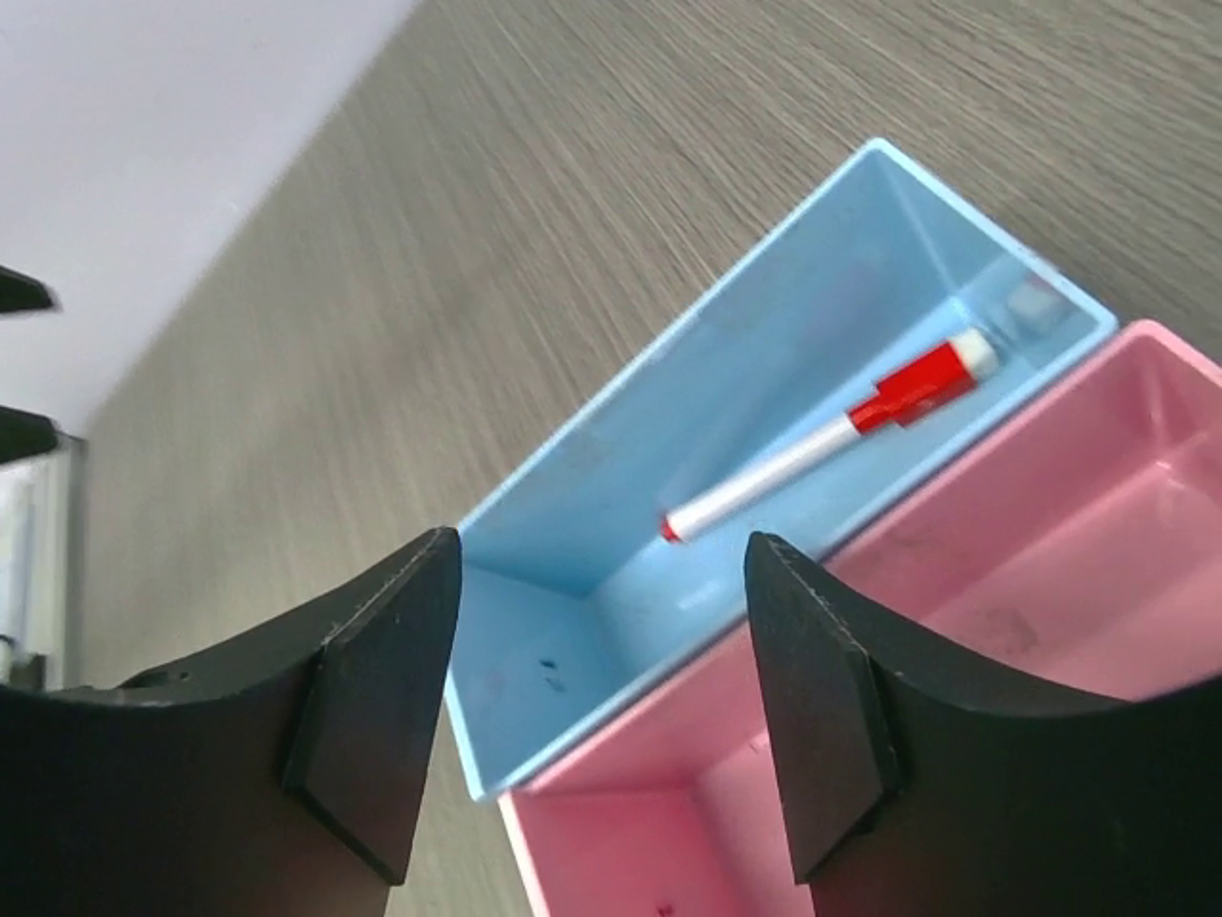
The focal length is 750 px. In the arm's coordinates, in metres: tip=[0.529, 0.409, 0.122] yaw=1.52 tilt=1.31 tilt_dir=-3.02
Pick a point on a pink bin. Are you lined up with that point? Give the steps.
Pink bin: pixel (655, 820)
Where the gripper would land if lowered straight down: (780, 621)
Gap right in the image ≈ -0.030 m
Gap up in the image ≈ -0.055 m
Image right, in the arm's axes = (cos(yaw), sin(yaw)) = (cos(1.52), sin(1.52)) = (0.051, 0.999)
Image up, in the arm's axes = (-sin(yaw), cos(yaw)) = (-0.999, 0.051)
Move = gap right × image right + gap up × image up = -0.030 × (0.051, 0.999) + (-0.055) × (-0.999, 0.051) = (0.053, -0.033) m
Target = tip + move = (0.529, 0.409) + (0.053, -0.033) = (0.582, 0.376) m
Distance to move = √(0.053² + (-0.033)²) = 0.062 m
Lined up (within 0.02 m)? 0.062 ≥ 0.02, so no
